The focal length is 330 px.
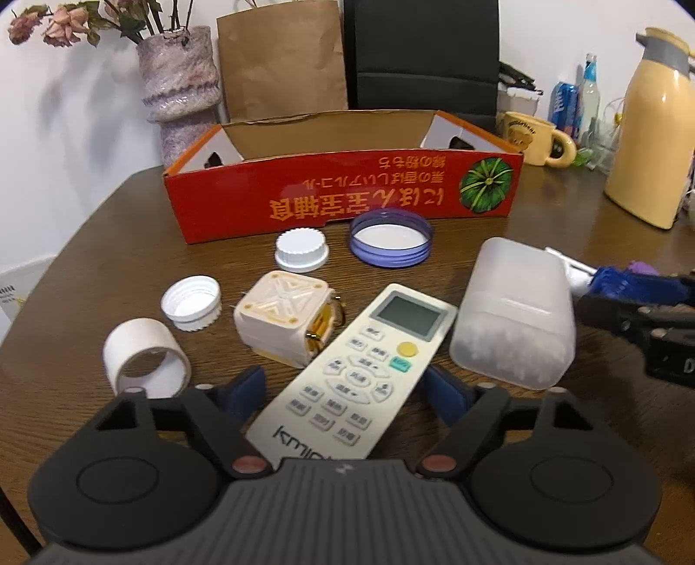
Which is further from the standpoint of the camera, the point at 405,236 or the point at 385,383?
the point at 405,236

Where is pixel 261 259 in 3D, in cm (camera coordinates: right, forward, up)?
(-6.7, 25.2, 2.4)

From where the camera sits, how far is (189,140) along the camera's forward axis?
17.07 inches

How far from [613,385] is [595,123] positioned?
2.333ft

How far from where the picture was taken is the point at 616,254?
0.831ft

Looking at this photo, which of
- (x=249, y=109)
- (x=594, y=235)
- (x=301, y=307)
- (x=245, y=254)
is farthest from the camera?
(x=249, y=109)

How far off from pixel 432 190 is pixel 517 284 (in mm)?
146

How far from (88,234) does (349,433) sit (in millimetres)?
416

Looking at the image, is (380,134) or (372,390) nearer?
(372,390)

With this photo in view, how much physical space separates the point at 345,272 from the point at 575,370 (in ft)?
0.567

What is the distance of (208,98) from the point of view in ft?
1.323

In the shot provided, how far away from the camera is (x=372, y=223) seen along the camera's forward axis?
0.899 feet

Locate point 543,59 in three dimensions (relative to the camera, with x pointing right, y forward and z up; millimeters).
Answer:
(451, 493, 526)

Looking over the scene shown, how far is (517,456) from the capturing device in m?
0.056

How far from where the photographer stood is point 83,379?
0.524 feet

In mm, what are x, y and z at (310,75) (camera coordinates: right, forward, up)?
(-56, 436, 344)

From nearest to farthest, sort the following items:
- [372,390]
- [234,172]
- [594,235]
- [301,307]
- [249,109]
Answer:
[372,390], [301,307], [234,172], [594,235], [249,109]

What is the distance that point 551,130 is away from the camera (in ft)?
1.361

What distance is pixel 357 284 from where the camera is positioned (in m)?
0.225

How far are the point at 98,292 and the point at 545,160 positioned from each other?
0.650 m

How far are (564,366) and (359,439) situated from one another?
108 mm

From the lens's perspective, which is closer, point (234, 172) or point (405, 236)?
point (234, 172)

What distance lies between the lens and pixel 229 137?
41.1cm
